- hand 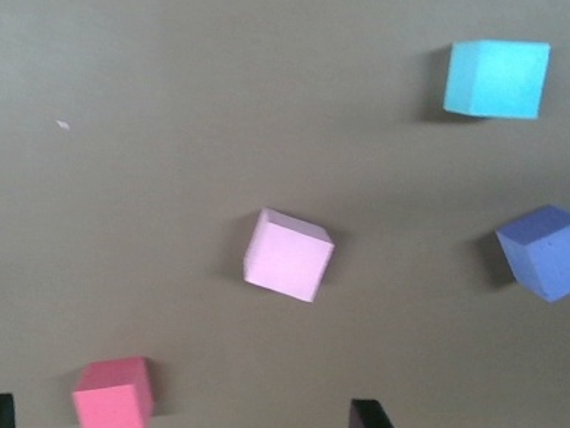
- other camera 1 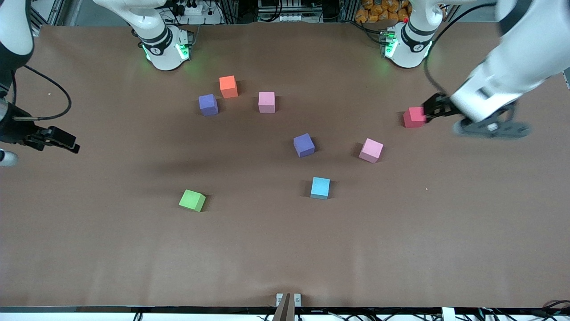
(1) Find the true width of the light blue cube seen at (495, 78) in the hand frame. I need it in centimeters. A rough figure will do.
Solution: 8
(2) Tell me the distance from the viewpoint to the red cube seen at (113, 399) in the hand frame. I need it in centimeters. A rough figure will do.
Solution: 56
